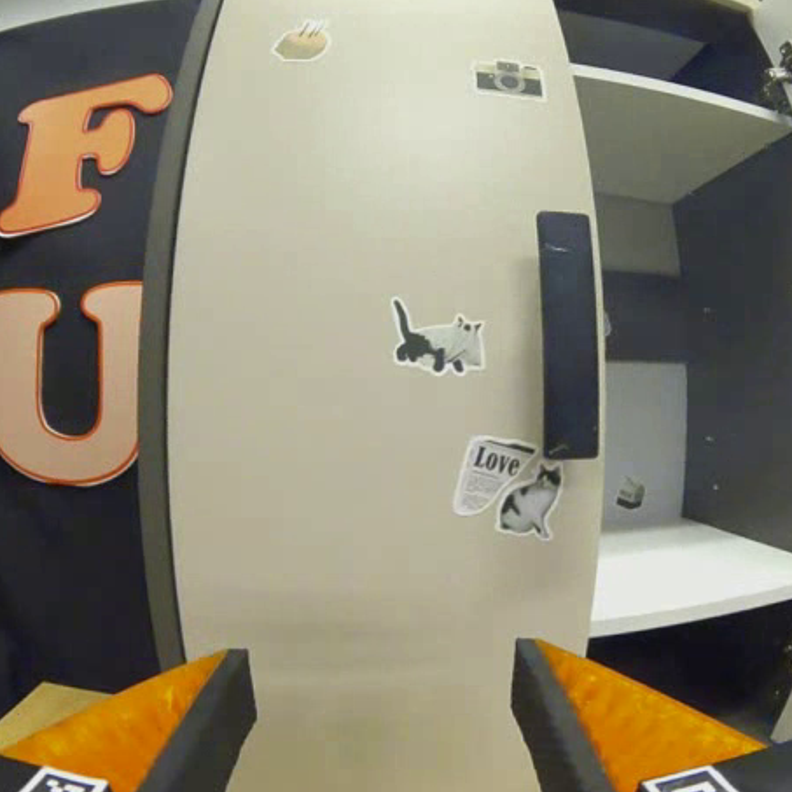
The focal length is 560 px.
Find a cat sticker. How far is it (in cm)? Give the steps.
Location: (439, 350)
Edges: (396, 331), (482, 354)
Size in pixels = √((482 − 396)² + (354 − 331)²) = 89 px
True size ≈ 5.0 cm
Depth = focal length × true size ÷ size in pixels = 560 × 5.0 ÷ 89 = 31.5 cm
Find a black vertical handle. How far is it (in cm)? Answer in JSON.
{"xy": [563, 228], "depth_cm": 27.2}
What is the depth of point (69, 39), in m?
0.71
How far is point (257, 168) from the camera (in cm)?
30.8
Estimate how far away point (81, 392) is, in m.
0.71
